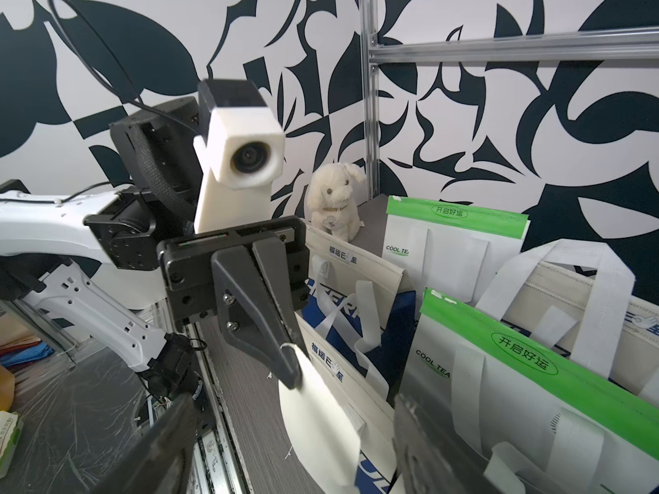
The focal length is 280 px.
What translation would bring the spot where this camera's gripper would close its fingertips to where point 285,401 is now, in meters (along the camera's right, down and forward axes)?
(-0.014, 0.024, 0.048)

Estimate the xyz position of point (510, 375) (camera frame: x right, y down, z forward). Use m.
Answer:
(0.166, 0.112, 0.275)

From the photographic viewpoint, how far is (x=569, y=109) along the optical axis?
0.529 m

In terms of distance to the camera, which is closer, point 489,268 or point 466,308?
point 466,308

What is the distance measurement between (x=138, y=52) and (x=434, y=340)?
2.265 feet

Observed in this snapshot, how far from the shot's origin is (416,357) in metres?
0.358

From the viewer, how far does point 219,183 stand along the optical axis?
14.8 cm

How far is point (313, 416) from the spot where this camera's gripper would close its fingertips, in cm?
4.0

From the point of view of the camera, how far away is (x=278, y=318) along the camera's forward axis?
0.144 metres

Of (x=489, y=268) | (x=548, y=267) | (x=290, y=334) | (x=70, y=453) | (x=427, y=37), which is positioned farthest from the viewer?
(x=427, y=37)

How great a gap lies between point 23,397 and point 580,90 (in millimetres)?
1264

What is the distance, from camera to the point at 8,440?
0.460 meters

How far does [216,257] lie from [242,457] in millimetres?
454

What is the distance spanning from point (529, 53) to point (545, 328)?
1.505ft

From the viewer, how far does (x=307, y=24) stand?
0.674 meters

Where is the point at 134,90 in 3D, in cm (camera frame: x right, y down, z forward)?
(-39.2, -29.2, 51.7)

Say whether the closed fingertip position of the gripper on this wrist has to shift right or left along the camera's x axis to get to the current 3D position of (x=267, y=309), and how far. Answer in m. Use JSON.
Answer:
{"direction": "left", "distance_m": 0.024}

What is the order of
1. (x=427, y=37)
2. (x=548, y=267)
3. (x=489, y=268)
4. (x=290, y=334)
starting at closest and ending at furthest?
(x=290, y=334) → (x=548, y=267) → (x=489, y=268) → (x=427, y=37)

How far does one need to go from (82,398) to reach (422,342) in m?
0.719

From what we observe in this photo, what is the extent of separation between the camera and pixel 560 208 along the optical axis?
1.979 feet

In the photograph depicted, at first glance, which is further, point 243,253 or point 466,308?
point 466,308

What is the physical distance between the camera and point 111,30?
1.541ft

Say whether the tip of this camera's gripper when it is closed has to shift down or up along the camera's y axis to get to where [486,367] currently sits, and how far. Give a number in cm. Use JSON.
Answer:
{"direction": "down", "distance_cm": 5.9}

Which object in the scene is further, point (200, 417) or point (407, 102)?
point (407, 102)

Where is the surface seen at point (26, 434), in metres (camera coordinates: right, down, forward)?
(-0.630, 0.366, 0.509)

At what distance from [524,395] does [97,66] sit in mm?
781

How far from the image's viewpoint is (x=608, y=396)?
0.231 metres
